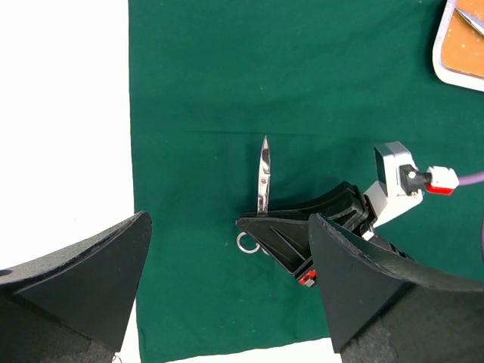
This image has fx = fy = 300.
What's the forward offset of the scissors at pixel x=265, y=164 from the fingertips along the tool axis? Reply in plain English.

For the fingertips to be even with the scissors at pixel x=265, y=164, the arm must advance 4.9in.

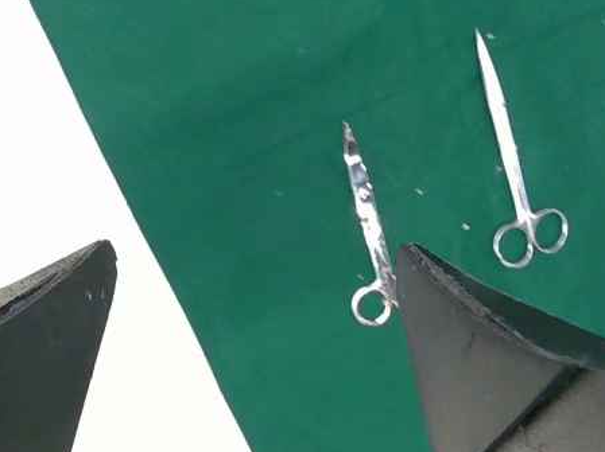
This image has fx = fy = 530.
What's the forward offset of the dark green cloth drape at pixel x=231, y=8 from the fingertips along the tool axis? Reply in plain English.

For the fingertips to be even with the dark green cloth drape at pixel x=231, y=8, the arm must advance 7.7in.

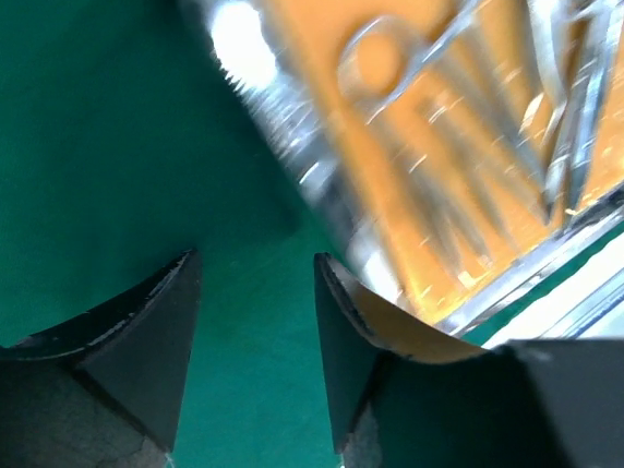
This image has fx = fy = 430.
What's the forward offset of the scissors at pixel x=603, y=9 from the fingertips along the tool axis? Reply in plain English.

For the fingertips to be even with the scissors at pixel x=603, y=9, the arm must advance 3.0in.

